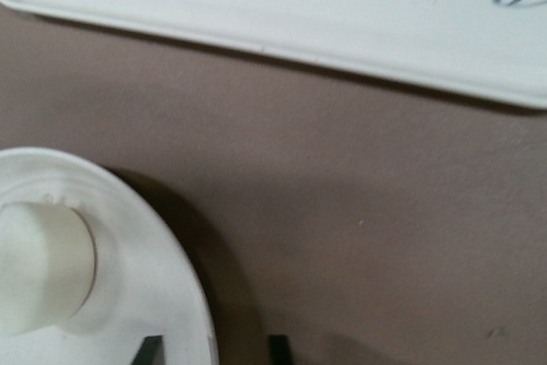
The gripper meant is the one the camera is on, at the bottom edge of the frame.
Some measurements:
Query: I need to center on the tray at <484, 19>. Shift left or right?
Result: right
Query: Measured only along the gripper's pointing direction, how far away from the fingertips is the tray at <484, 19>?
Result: 0.7 cm
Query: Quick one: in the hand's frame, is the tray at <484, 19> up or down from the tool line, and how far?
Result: up by 12.9 cm
